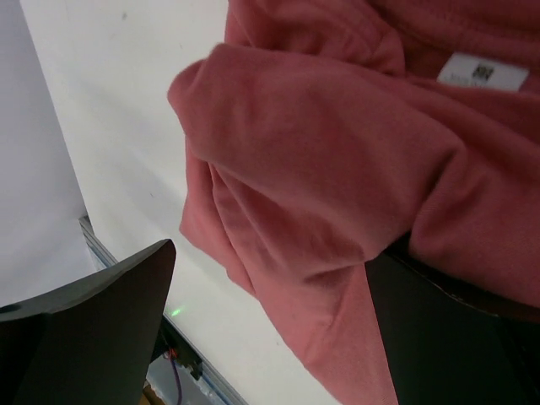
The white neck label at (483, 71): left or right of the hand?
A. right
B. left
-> A
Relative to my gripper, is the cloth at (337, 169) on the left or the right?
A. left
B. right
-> B
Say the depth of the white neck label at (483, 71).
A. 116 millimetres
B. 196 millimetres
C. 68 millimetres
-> A
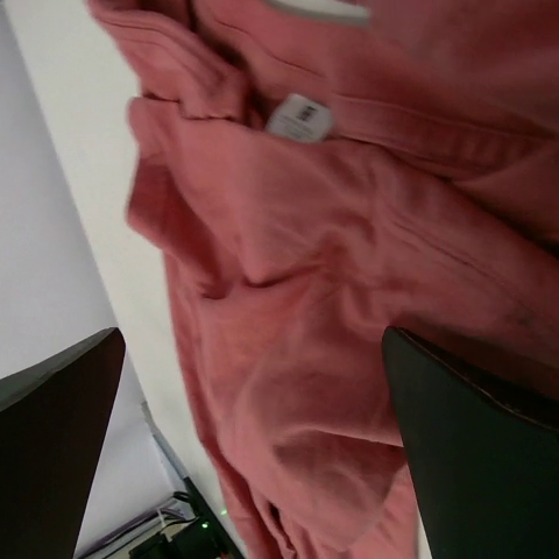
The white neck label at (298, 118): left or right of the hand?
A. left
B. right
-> B
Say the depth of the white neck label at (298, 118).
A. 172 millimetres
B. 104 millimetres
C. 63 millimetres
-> A
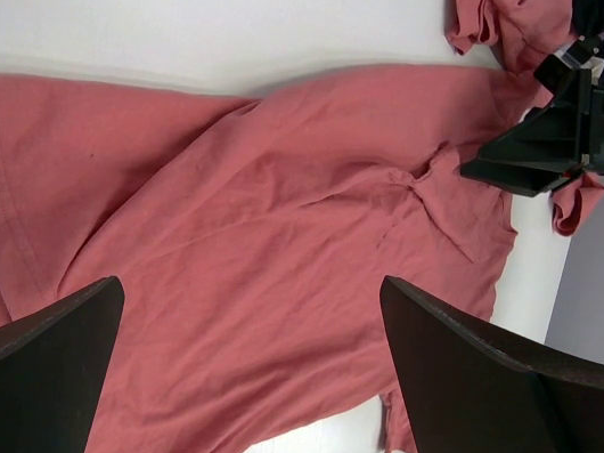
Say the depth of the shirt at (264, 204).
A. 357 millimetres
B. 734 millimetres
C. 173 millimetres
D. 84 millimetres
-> A
